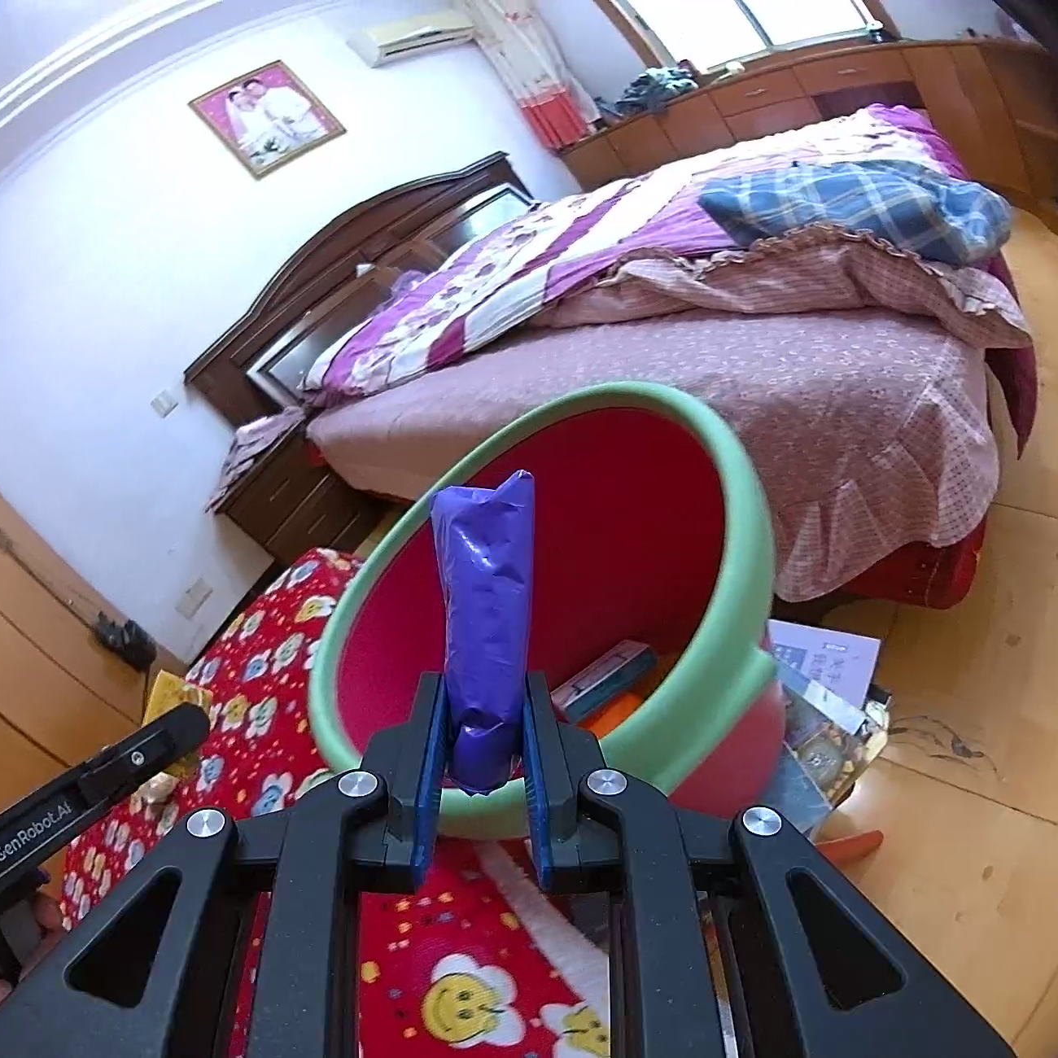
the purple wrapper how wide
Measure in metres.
0.018

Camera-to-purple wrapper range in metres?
0.115

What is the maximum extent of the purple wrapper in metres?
0.070

